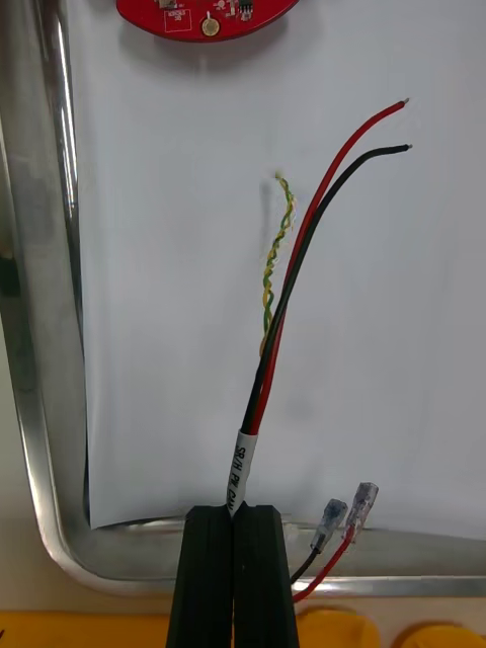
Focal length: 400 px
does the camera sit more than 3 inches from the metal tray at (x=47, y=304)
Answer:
Yes.
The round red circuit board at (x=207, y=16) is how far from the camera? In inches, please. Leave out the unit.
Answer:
5
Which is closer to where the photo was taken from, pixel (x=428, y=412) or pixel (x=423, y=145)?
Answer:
pixel (x=423, y=145)
